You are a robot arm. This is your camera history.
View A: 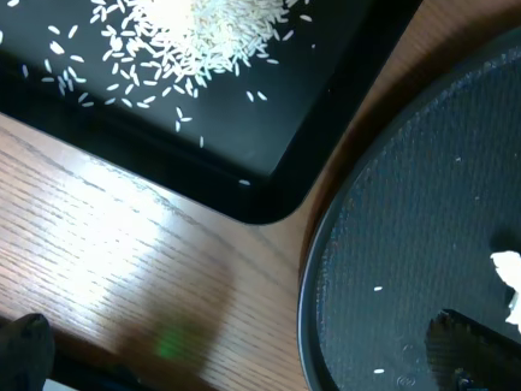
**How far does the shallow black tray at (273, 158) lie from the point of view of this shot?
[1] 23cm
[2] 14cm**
[1] 23cm

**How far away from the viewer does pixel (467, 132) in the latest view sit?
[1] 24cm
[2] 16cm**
[1] 24cm

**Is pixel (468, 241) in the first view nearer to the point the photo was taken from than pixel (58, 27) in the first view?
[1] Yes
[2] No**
[2] No

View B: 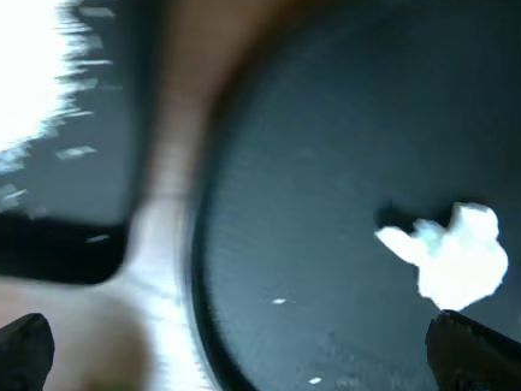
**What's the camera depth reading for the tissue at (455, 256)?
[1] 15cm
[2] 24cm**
[2] 24cm

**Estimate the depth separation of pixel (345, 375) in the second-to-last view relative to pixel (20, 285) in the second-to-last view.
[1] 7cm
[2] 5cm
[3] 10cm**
[2] 5cm

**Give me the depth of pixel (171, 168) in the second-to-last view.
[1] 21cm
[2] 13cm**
[1] 21cm

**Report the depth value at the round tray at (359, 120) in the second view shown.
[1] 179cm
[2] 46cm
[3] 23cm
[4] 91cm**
[3] 23cm

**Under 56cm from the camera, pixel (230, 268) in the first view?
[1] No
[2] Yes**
[2] Yes

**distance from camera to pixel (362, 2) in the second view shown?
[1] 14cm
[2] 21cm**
[2] 21cm

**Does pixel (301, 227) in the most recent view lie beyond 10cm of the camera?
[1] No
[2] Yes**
[2] Yes

